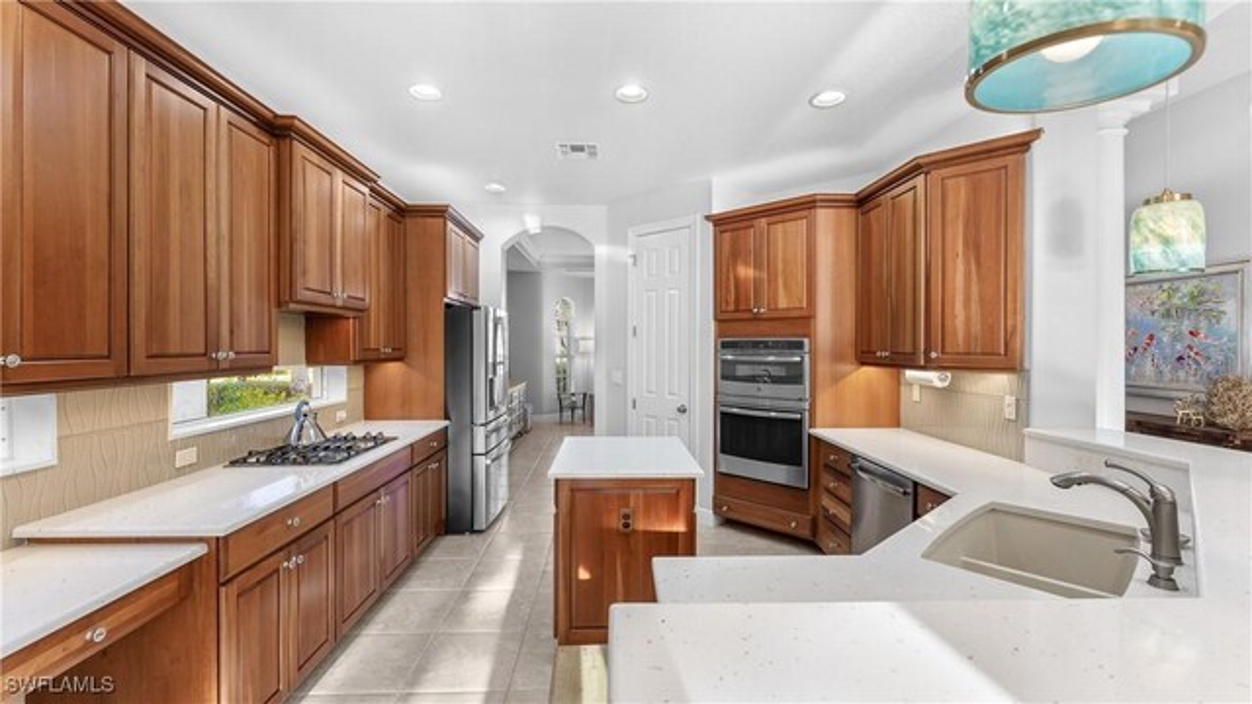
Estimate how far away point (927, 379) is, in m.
3.064
